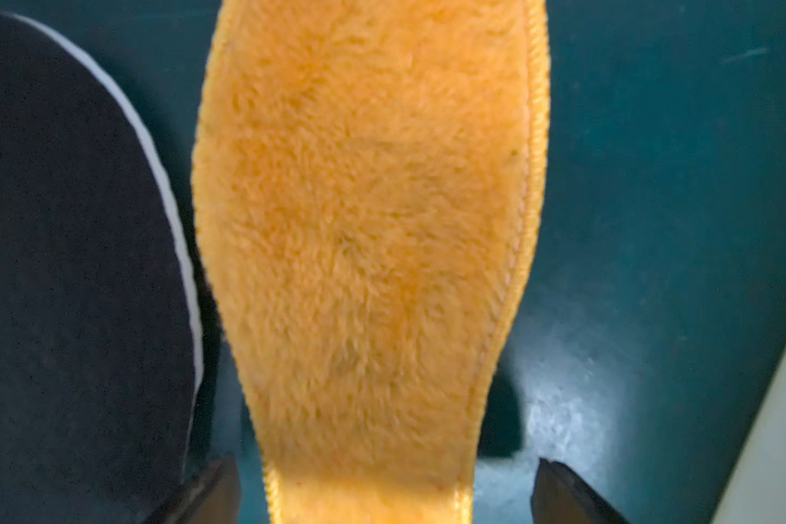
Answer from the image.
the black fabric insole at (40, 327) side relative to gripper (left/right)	left
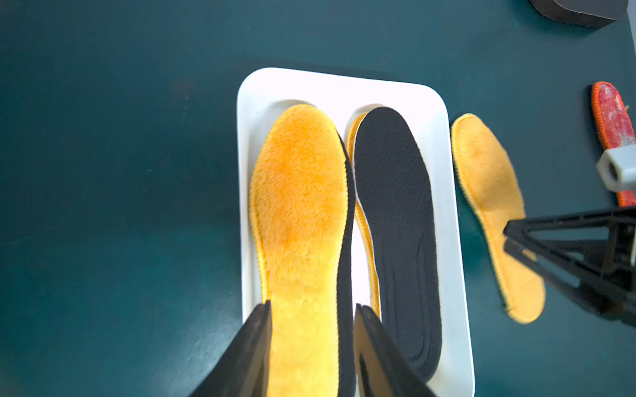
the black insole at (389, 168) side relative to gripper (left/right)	right
